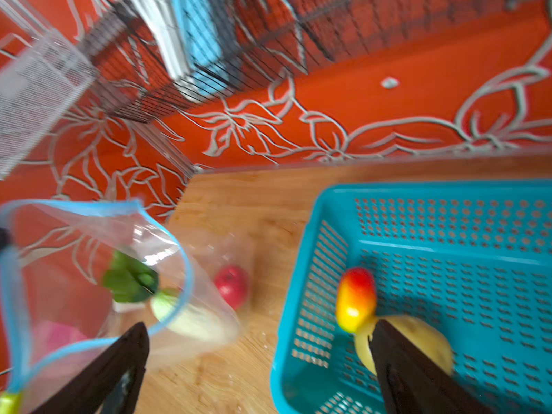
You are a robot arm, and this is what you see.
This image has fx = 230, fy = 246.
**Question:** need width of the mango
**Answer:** about 4.9 cm

